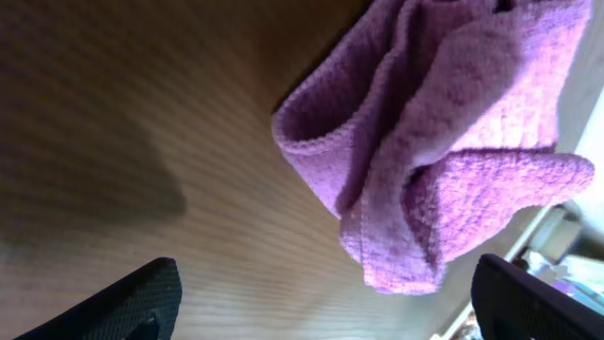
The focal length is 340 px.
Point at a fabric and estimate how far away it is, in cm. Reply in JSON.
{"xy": [414, 127], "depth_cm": 8.9}
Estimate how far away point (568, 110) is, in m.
0.471
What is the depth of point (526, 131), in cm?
13.4
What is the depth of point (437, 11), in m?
0.109
